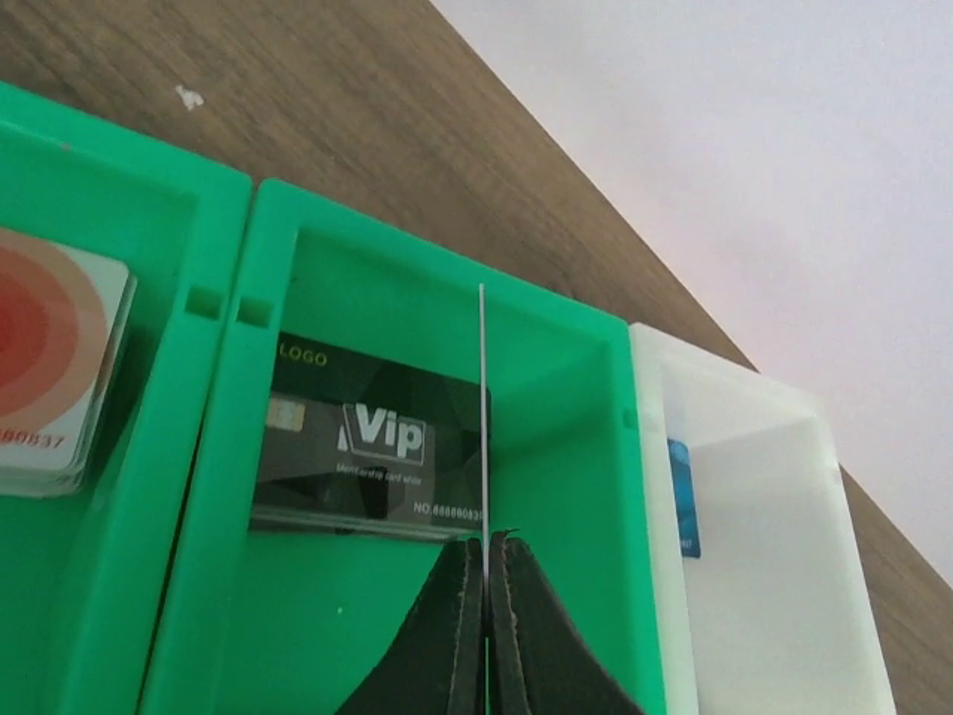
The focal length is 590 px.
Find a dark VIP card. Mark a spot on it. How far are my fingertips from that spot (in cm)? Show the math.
Where the fingertips would meet: at (486, 575), depth ~ 9.5 cm
Dark VIP card: at (373, 438), depth ~ 18.8 cm
Ahead = object depth - fingertip depth = 18.8 - 9.5 = 9.3 cm
Right of the fingertips ~ -3.6 cm
Down from the fingertips ~ -1.0 cm
Straight-line distance = sqrt(ahead**2 + right**2 + down**2) = sqrt(9.3**2 + (-3.6)**2 + (-1.0)**2) = 10.0 cm
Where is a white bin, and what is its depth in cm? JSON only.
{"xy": [766, 618], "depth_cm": 24.3}
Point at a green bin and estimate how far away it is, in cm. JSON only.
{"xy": [87, 185], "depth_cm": 12.5}
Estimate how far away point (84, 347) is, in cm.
13.7
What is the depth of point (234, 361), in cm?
11.8
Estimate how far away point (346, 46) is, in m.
0.276
